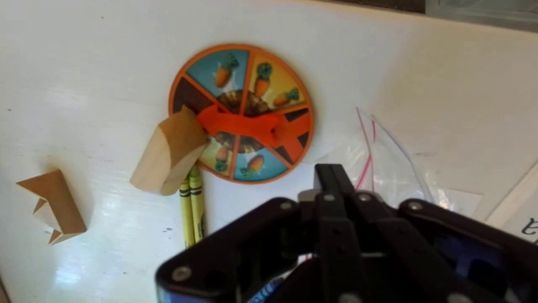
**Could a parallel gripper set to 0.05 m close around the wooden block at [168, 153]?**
yes

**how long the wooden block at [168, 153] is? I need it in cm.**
6.2 cm

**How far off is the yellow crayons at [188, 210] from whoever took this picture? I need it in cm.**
23.6 cm

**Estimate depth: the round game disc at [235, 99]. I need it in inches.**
7.6 in

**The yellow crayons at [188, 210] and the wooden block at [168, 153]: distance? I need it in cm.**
6.4 cm

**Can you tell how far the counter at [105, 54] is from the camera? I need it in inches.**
7.7 in

